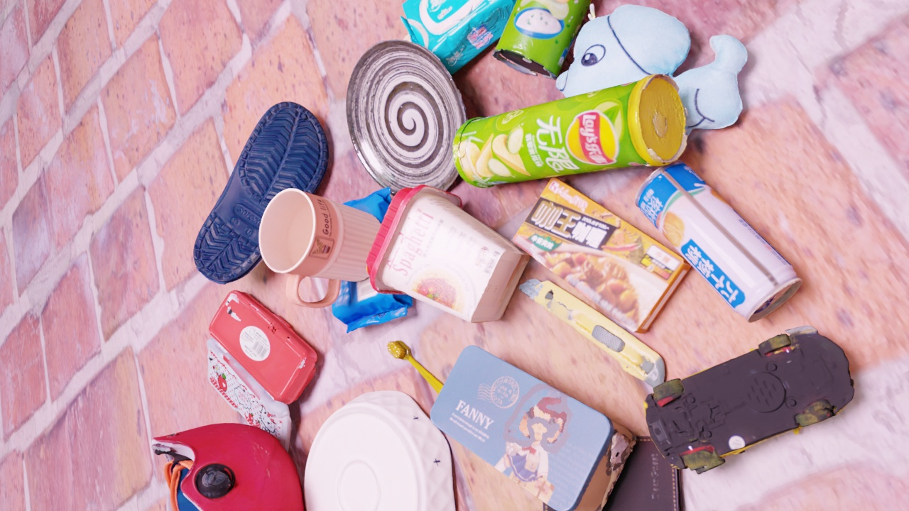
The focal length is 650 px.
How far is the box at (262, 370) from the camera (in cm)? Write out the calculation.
Edge pixels: (231, 291), (289, 449)
Actual size ≈ 22.0 cm
Size in the image = √((289 − 231)² + (449 − 291)²) = 168 px
Distance = focal length × actual size / size in the image = 650 × 22.0 / 168 = 85.1 cm
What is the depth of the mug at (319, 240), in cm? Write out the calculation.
Edge pixels: (259, 227), (380, 226)
Actual size ≈ 12.6 cm
Size in the image = √((380 − 259)² + (227 − 226)²) = 121 px
Distance = focal length × actual size / size in the image = 650 × 12.6 / 121 = 67.7 cm
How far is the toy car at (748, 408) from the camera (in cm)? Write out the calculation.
Edge pixels: (651, 439), (847, 358)
Actual size ≈ 16.0 cm
Size in the image = √((847 − 651)² + (439 − 358)²) = 212 px
Distance = focal length × actual size / size in the image = 650 × 16.0 / 212 = 49.1 cm
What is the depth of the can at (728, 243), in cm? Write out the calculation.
Edge pixels: (649, 175), (781, 305)
Actual size ≈ 14.7 cm
Size in the image = √((781 − 649)² + (305 − 175)²) = 185 px
Distance = focal length × actual size / size in the image = 650 × 14.7 / 185 = 51.6 cm
